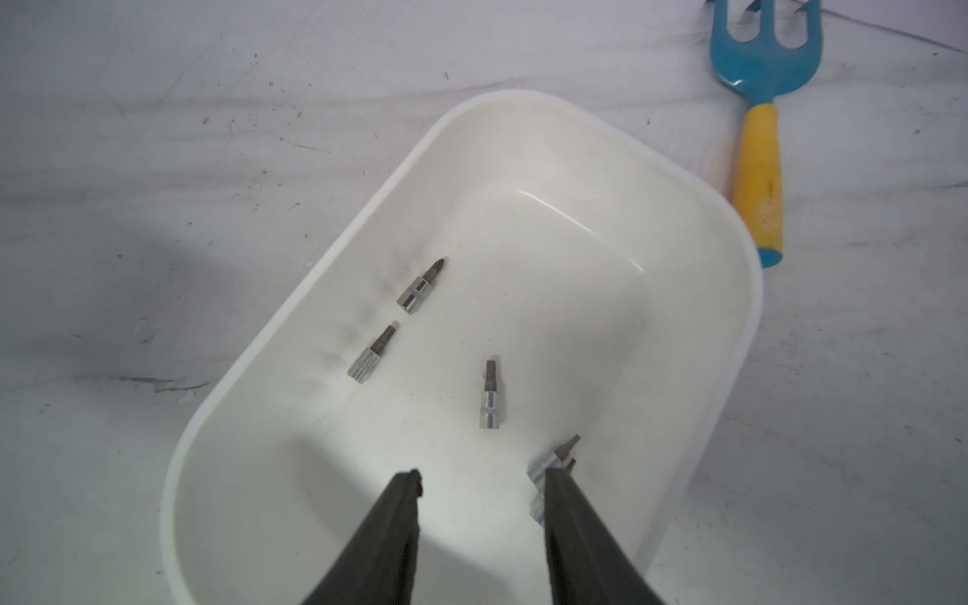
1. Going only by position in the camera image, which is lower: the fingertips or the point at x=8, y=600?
the point at x=8, y=600
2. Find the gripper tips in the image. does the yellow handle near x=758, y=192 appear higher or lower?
higher
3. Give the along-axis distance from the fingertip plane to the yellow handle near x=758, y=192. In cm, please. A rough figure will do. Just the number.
15
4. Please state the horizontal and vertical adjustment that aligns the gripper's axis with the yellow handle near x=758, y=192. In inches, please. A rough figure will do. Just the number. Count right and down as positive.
(7, -2)
